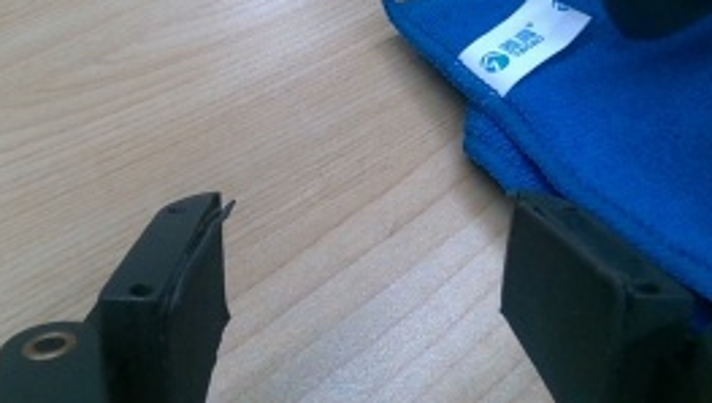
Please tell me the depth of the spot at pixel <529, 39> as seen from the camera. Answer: 18.3 centimeters
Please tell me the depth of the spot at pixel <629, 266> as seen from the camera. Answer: 7.1 centimeters
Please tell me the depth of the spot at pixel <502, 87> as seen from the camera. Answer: 17.1 centimeters
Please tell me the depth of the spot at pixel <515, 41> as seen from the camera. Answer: 18.2 centimeters
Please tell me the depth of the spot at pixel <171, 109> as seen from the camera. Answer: 18.2 centimeters
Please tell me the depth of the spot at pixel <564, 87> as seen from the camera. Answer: 17.5 centimeters
